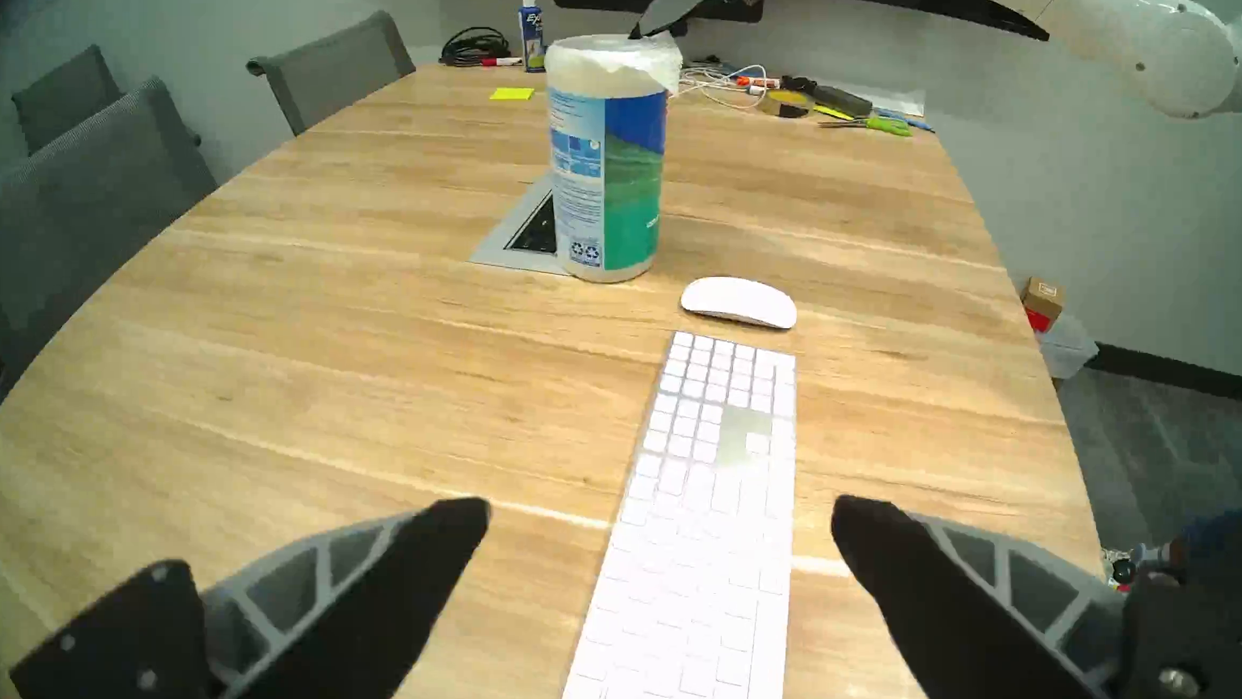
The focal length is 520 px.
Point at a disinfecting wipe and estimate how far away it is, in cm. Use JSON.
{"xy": [609, 85], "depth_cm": 39.9}
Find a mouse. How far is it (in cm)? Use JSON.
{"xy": [718, 295], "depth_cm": 50.6}
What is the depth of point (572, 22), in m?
1.25
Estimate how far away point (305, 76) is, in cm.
87.2
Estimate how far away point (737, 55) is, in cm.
123.3
